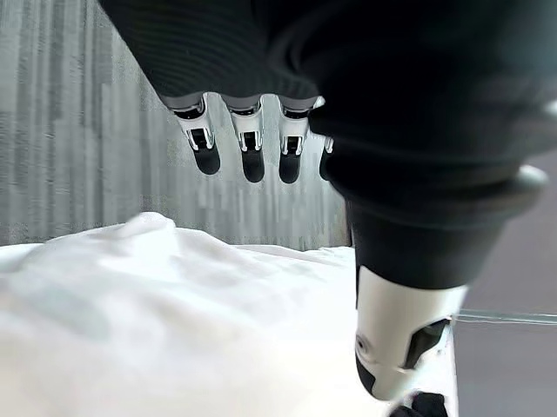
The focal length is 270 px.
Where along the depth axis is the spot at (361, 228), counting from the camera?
6.7 centimeters.

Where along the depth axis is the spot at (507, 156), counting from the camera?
4.8 centimeters.

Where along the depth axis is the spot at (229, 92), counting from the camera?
8.4 centimeters.

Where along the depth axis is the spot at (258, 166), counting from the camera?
18.8 centimeters.

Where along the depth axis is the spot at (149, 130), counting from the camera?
71.4 centimeters.

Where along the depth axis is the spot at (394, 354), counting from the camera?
7.9 centimeters.

